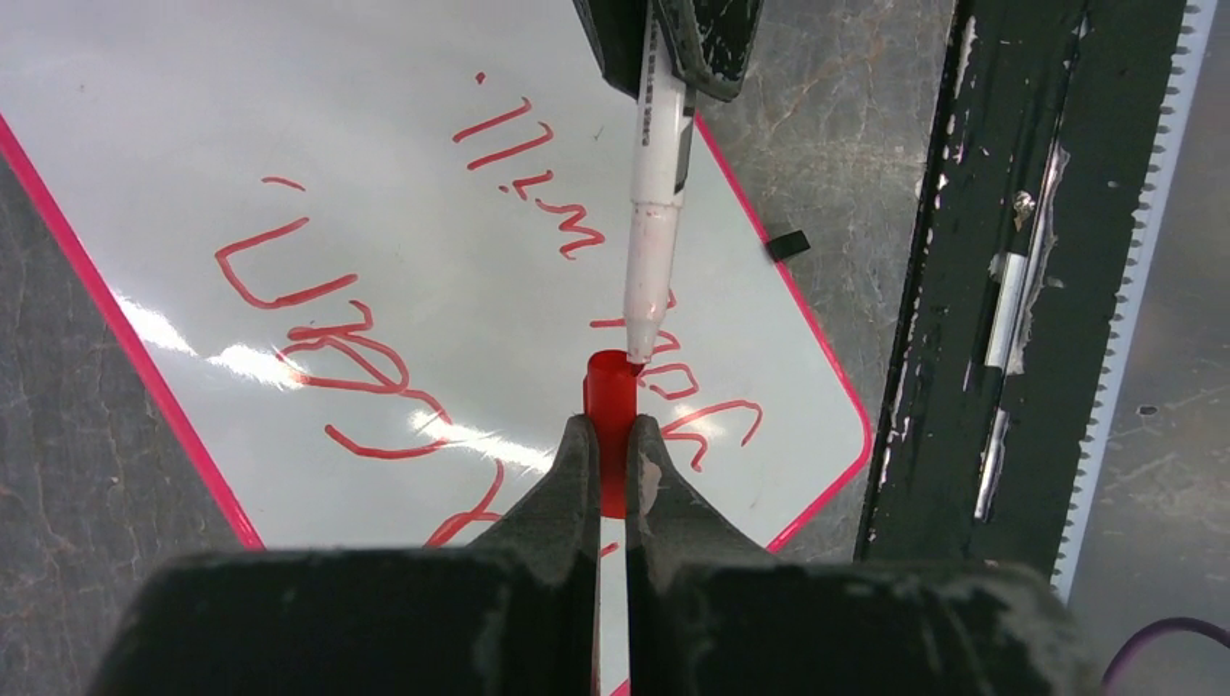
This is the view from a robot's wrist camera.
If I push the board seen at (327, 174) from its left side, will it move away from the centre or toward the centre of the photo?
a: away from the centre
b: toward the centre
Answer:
b
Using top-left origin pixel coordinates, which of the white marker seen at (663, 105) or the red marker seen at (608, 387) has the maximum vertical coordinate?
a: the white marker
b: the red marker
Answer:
b
